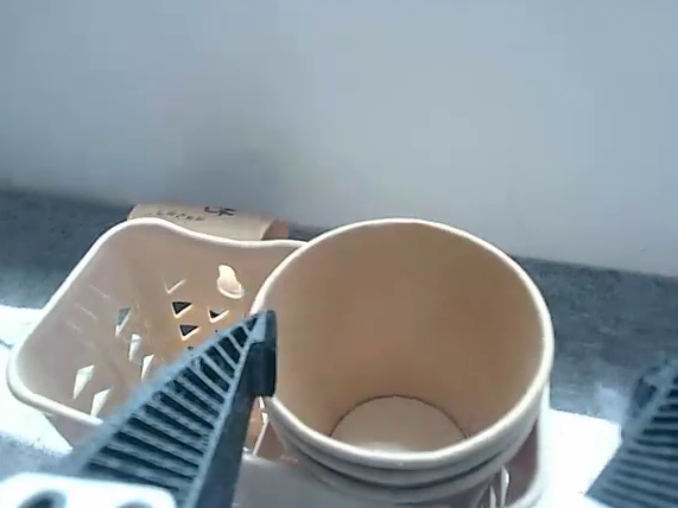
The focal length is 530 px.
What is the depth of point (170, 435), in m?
0.085
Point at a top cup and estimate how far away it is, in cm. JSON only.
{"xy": [410, 323], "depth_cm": 18.5}
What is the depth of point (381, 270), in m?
0.176
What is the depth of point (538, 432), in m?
0.150
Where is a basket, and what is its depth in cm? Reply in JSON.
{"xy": [157, 285], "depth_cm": 21.8}
